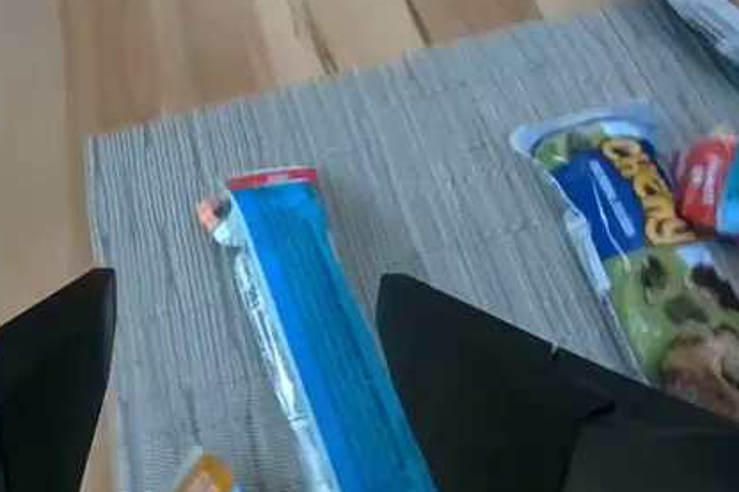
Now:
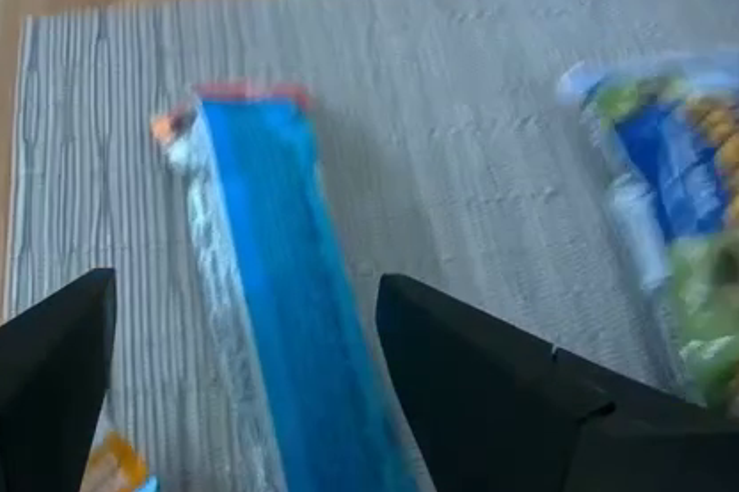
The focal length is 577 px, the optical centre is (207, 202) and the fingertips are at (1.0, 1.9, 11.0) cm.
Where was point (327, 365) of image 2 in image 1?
[356, 387]
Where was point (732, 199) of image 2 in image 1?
[653, 221]
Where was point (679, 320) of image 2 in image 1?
[624, 317]
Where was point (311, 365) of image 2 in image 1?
[344, 388]
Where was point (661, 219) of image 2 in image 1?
[597, 241]
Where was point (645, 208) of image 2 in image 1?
[586, 233]
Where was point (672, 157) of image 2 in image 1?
[601, 191]
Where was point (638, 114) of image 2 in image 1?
[569, 161]
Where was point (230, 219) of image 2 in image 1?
[270, 283]
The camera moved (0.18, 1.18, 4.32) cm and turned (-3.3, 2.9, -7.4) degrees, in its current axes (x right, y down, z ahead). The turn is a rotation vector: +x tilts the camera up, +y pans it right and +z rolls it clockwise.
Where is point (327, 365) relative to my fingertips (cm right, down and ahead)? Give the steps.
Match in image 1: (356, 387)
Lens distortion: small
Without the rotation = (356, 387) rotated by (3.3, -2.9, 7.4) degrees = (301, 365)
Parallax in x = 301 - 327 = -26 px
Pixels from centre = 301 - 207 = 94 px
Depth = (focal length * move right - pixels from centre * move ahead) / parallax = (577 * 0.18 - 94 * 4.32) / (-26) = (103.86 - 406.08) / (-26) = -302.22 / (-26) = 11.6 cm
Right of the camera = (x - centre x) * depth / focal length = (327 - 207) * 11.6 / 577 = 2.4 cm
Down from the camera = (y - centre y) * depth / focal length = (365 - 202) * 11.6 / 577 = 3.3 cm
From the fingertips = (right, down, depth) - fingertips = (2.4, 3.3, 11.6) - (1.0, 1.9, 11.0) = (1.4, 1.4, 0.6) cm
Between the fingers? maybe
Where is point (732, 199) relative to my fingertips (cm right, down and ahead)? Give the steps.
Match in image 1: (653, 221)
Lens distortion: small
Without the rotation = (653, 221) rotated by (3.3, -2.9, 7.4) degrees = (603, 241)
Parallax in x = 603 - 732 = -129 px
Pixels from centre = 603 - 207 = 396 px
Depth = (focal length * move right - pixels from centre * move ahead) / parallax = (577 * 0.18 - 396 * 4.32) / (-129) = (103.86 - 1710.72) / (-129) = -1606.86 / (-129) = 12.5 cm
Right of the camera ≈ 11.6 cm
Down from the camera ≈ 0.0 cm
From the fingertips = (right, down, depth) - fingertips = (11.6, 0.0, 12.5) - (1.0, 1.9, 11.0) = (10.6, -1.9, 1.5) cm
Between the fingers? no
